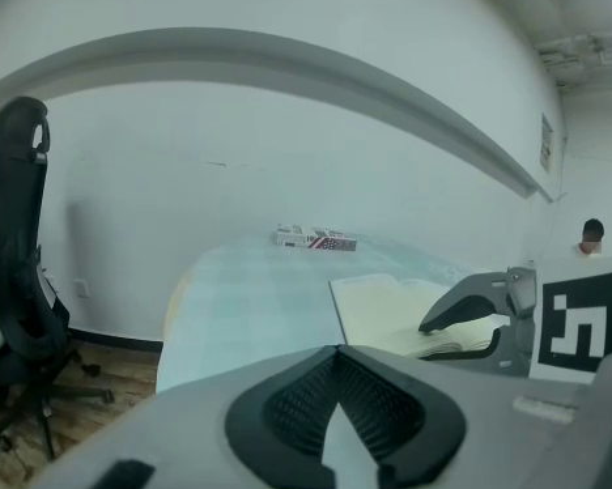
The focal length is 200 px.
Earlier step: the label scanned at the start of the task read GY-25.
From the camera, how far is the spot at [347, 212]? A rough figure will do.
37 in
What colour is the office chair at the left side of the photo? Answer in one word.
Black
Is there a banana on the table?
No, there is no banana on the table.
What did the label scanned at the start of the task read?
GY-25
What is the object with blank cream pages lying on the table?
An open notebook
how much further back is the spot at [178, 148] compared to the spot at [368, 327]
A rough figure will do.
19 in
